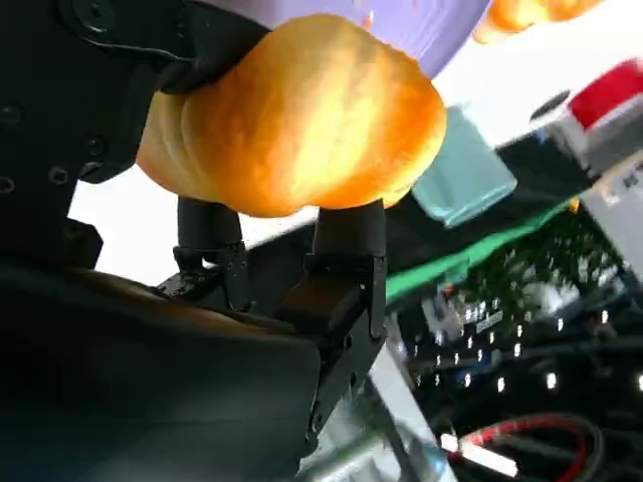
Is the spot at pixel (488, 389) at a shallower depth than the spot at pixel (396, 15)?
No
Is the spot at pixel (575, 308) further back in the scene than the spot at pixel (560, 221)?
Yes
Out of the spot at pixel (528, 305) and the spot at pixel (508, 232), which one is the farther away?
The spot at pixel (528, 305)
How far away from the viewer does the spot at pixel (616, 431) sit, in centimeters?
384 cm
what's the real distance the spot at pixel (508, 232) to the spot at pixel (560, 221)
I need it in centimeters.
300 cm
The spot at pixel (616, 431) is how far from the spot at pixel (396, 15), in centimeters?
501 cm
